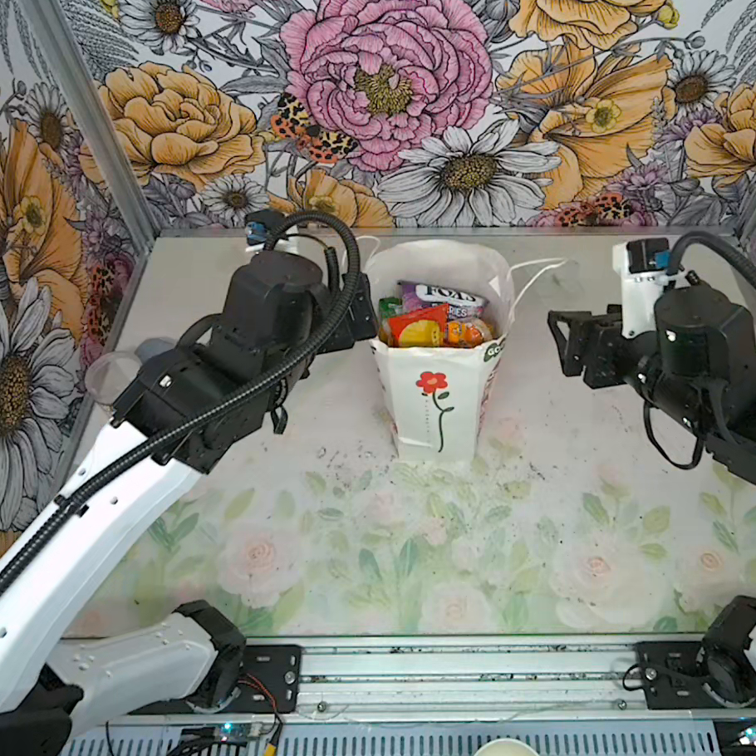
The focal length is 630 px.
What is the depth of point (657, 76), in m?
1.023
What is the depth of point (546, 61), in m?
1.000
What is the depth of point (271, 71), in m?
1.003
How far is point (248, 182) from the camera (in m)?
1.179
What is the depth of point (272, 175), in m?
1.161
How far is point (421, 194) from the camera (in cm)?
120.0
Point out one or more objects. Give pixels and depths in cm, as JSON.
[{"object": "orange mango snack bag", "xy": [459, 333], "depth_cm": 82.6}]
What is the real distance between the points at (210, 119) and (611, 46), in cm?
66.6
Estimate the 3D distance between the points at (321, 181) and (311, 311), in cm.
71.9
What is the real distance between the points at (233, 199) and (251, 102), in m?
0.227
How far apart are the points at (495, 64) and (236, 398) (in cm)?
76.4
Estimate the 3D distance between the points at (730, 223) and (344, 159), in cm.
78.3
